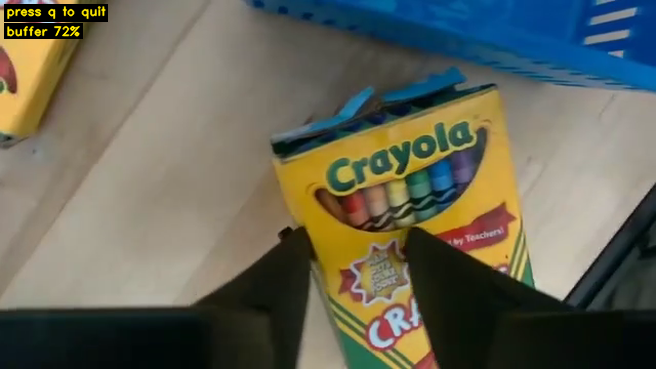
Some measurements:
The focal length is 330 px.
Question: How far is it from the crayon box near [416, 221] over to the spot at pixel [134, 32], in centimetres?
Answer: 9.0 cm

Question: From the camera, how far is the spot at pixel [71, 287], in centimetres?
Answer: 9.3 cm

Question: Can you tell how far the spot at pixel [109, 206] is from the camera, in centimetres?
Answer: 9.0 cm

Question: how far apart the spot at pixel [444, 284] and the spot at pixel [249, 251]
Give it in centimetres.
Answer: 5.5 cm

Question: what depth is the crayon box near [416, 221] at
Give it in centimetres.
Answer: 9.7 cm

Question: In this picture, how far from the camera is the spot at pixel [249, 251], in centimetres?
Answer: 9.8 cm

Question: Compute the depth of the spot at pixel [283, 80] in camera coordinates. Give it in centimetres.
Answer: 8.9 cm

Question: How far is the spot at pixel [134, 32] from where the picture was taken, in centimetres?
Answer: 8.2 cm

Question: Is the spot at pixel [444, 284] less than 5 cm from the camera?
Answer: no

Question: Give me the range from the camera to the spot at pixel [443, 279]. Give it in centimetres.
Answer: 7.8 cm

